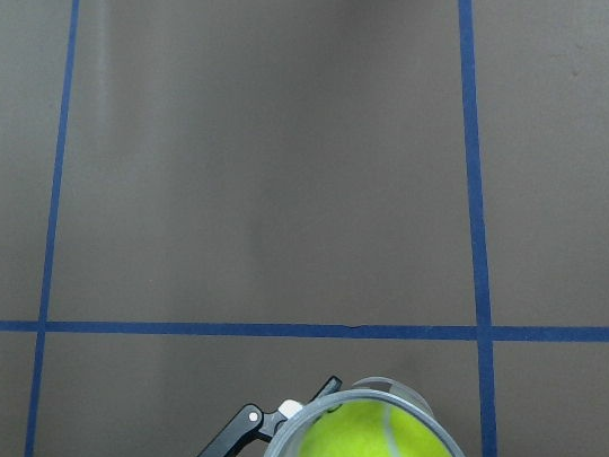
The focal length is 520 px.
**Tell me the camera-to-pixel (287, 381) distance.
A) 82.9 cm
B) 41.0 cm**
B) 41.0 cm

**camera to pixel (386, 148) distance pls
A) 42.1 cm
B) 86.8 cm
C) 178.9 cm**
A) 42.1 cm

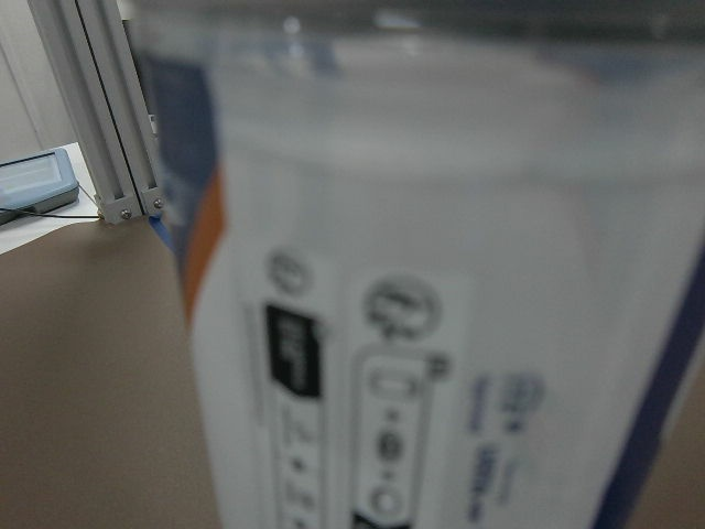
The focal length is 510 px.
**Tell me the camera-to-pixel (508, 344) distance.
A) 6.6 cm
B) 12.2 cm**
B) 12.2 cm

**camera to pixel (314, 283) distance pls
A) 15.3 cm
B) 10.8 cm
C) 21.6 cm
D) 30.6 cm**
B) 10.8 cm

